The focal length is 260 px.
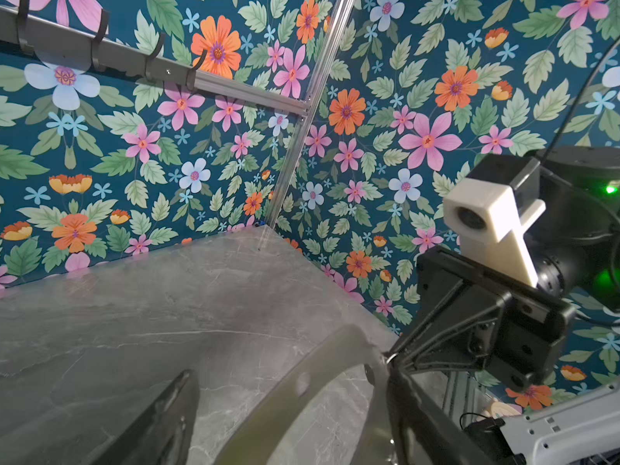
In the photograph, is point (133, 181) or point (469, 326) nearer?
point (469, 326)

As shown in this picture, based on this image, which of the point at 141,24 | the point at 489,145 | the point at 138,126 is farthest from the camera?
the point at 489,145

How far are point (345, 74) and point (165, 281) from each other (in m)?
0.72

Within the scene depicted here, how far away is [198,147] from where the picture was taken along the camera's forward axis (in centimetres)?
61.4

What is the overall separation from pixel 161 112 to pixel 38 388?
471 millimetres

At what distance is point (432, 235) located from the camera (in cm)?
72.1

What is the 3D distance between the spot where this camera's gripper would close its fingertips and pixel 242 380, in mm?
443

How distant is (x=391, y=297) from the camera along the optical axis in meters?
0.82

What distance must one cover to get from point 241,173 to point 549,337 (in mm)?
732

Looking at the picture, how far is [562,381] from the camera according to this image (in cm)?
62.6

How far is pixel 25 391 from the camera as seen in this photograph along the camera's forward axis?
33.2 centimetres

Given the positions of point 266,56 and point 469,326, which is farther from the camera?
point 266,56

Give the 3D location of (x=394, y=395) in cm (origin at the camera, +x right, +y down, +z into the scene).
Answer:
(2.8, 5.2, 8.9)

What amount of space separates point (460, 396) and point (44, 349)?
0.86m

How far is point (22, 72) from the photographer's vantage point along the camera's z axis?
1.100 ft

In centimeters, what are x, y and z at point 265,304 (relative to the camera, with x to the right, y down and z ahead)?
(-11.4, 17.0, 64.2)

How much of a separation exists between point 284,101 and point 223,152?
0.686 ft

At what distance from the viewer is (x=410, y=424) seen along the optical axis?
0.08 m

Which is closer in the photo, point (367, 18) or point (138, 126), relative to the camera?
point (138, 126)

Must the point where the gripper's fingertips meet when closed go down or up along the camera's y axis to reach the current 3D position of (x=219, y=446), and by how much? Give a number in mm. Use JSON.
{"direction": "down", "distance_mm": 248}

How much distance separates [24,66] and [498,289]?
0.60 metres

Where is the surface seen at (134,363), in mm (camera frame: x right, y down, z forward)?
(-297, 207, 417)

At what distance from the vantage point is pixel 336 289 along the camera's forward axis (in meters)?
0.80

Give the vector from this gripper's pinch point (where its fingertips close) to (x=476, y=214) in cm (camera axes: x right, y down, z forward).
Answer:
(10.8, -6.2, 7.2)

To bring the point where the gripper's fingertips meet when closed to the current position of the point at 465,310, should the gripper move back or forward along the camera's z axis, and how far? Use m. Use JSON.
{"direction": "forward", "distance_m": 0.093}

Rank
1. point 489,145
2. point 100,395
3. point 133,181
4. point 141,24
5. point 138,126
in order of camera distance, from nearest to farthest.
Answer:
point 100,395 < point 141,24 < point 138,126 < point 133,181 < point 489,145

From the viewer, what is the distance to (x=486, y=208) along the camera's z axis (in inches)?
6.11
